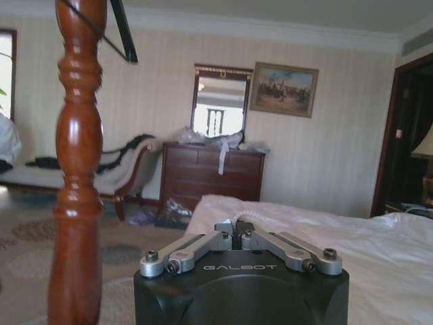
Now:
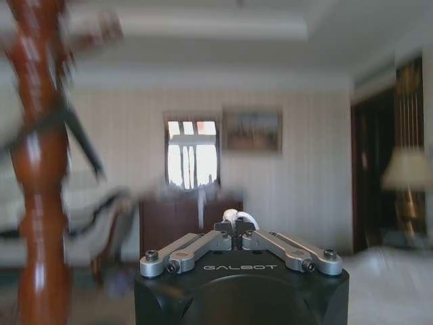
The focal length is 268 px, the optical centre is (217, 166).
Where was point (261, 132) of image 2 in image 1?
[293, 91]
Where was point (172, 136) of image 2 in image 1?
[201, 87]
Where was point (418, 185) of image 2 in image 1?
out of view
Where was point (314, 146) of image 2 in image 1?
[347, 111]
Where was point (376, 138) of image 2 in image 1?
[417, 108]
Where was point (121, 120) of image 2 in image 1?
[152, 65]
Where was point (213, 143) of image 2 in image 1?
[242, 97]
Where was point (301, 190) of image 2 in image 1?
[326, 155]
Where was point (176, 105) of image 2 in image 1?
[209, 54]
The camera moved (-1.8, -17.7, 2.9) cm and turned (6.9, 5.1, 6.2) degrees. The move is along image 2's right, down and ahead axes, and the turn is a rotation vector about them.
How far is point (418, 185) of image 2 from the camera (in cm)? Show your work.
Same point in image 1: out of view, so can't triangulate
Estimated depth ≈ 218.0 cm
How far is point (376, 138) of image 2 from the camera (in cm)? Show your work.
Same point in image 1: (417, 108)
Lens distortion: small
Corrected for the turn = (417, 108) rotated by (-6.9, -5.1, -6.2) degrees = (373, 125)
Parallax in y = 125 − 138 = -13 px
Pixels from centre = 125 − 166 = -41 px
Depth = (focal length × move down − pixels from centre × move ahead) / parallax = (268 × (-17.7) − (-41) × 2.9) / (-13) = (-4743.6 − (-118.9)) / (-13) = -4624.7 / (-13) = 355.7 cm
